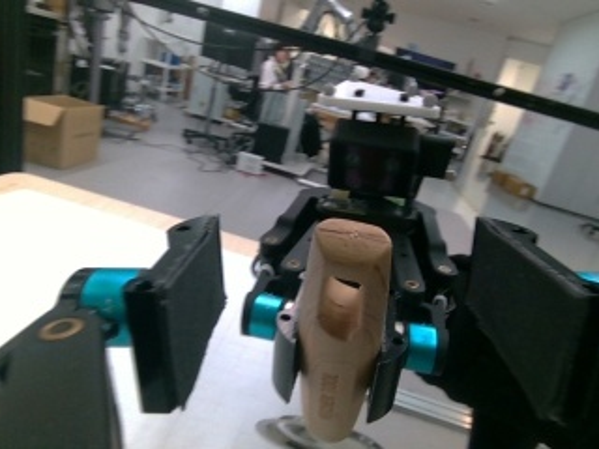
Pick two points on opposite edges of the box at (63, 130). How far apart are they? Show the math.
Real size ≈ 43.0 cm
Endpoints: (63, 96), (63, 167)
Apparent size = 167 − 96 = 71 px
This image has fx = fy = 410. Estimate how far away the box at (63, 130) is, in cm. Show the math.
Distance from the camera = focal length × real size ÷ apparent size = 410 × 43.0 ÷ 71 = 248.3 cm
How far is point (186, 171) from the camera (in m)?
2.979
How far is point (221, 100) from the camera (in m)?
4.037
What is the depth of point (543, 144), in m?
4.781
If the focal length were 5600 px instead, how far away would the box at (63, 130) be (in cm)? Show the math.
Distance from the camera = focal length × real size ÷ apparent size = 5600 × 43.0 ÷ 71 = 3391.5 cm
